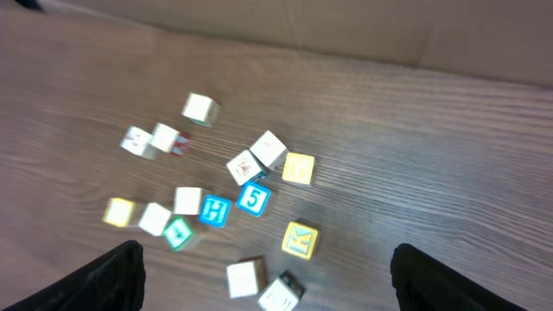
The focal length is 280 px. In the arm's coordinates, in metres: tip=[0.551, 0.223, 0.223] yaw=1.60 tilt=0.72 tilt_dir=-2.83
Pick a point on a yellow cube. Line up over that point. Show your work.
Yellow cube: pixel (300, 237)
Going straight down, the gripper lands at: (323, 238)
Gap right in the picture ≈ -0.020 m
Gap up in the picture ≈ 0.002 m
Picture right, in the arm's axes = (cos(yaw), sin(yaw)) = (cos(1.60), sin(1.60)) = (-0.029, 1.000)
Picture up, in the arm's axes = (-sin(yaw), cos(yaw)) = (-1.000, -0.029)
Move = gap right × picture right + gap up × picture up = -0.020 × (-0.029, 1.000) + 0.002 × (-1.000, -0.029) = (-0.001, -0.020) m
Target = tip + move = (0.551, 0.223) + (-0.001, -0.020) = (0.550, 0.203) m
Length of the move = √((-0.001)² + (-0.020)²) = 0.02002 m
Lined up to begin with (within 0.02 m)? 0.02002 ≥ 0.02, so no
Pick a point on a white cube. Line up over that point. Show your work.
White cube: pixel (270, 150)
Going straight down, the gripper lands at: (323, 238)
Gap right in the picture ≈ -0.052 m
Gap up in the picture ≈ 0.093 m
Picture right, in the arm's axes = (cos(yaw), sin(yaw)) = (cos(1.60), sin(1.60)) = (-0.029, 1.000)
Picture up, in the arm's axes = (-sin(yaw), cos(yaw)) = (-1.000, -0.029)
Move = gap right × picture right + gap up × picture up = -0.052 × (-0.029, 1.000) + 0.093 × (-1.000, -0.029) = (-0.091, -0.055) m
Target = tip + move = (0.551, 0.223) + (-0.091, -0.055) = (0.460, 0.168) m
Length of the move = √((-0.091)² + (-0.055)²) = 0.106 m
Lined up to begin with (within 0.02 m)? 0.106 ≥ 0.02, so no
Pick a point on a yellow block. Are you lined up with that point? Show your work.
Yellow block: pixel (117, 214)
Going straight down, the gripper lands at: (323, 238)
Gap right in the picture ≈ -0.243 m
Gap up in the picture ≈ 0.024 m
Picture right, in the arm's axes = (cos(yaw), sin(yaw)) = (cos(1.60), sin(1.60)) = (-0.029, 1.000)
Picture up, in the arm's axes = (-sin(yaw), cos(yaw)) = (-1.000, -0.029)
Move = gap right × picture right + gap up × picture up = -0.243 × (-0.029, 1.000) + 0.024 × (-1.000, -0.029) = (-0.017, -0.244) m
Target = tip + move = (0.551, 0.223) + (-0.017, -0.244) = (0.534, -0.021) m
Length of the move = √((-0.017)² + (-0.244)²) = 0.245 m
Lined up (within 0.02 m)? 0.245 ≥ 0.02, so no
